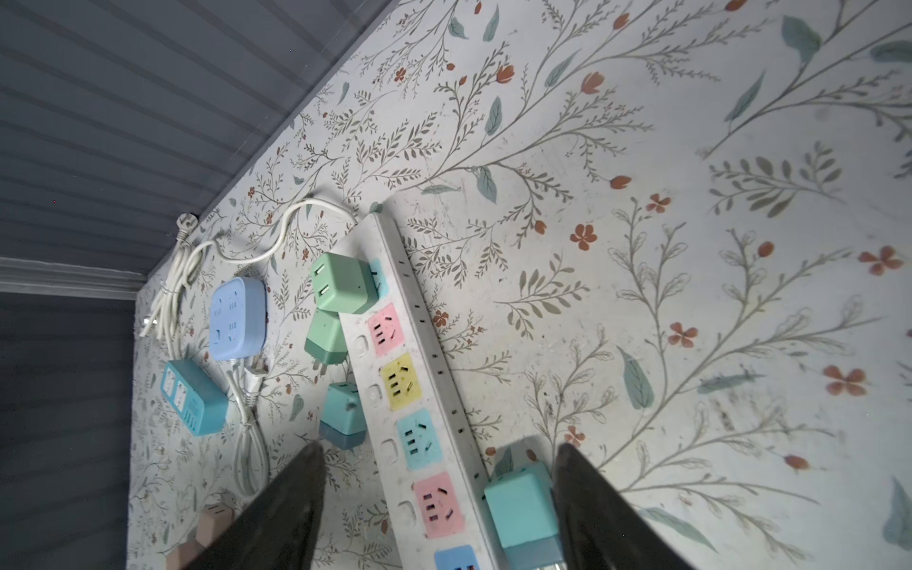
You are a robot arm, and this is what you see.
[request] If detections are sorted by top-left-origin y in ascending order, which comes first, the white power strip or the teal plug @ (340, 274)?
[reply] the teal plug
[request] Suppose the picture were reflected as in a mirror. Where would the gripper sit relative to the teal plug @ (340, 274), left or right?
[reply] left
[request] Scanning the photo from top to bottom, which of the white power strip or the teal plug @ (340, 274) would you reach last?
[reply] the white power strip
